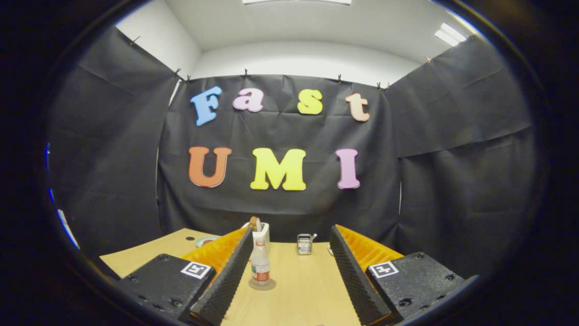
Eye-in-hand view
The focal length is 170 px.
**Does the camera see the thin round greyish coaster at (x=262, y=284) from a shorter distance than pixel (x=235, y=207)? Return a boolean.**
True

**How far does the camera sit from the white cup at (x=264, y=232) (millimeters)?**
655 millimeters

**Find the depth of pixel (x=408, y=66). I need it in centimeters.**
138.6 centimeters

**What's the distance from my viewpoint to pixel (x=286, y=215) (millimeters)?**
982 millimeters

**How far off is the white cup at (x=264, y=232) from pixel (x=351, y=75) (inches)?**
64.9 inches

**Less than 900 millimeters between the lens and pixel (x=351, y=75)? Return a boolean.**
False

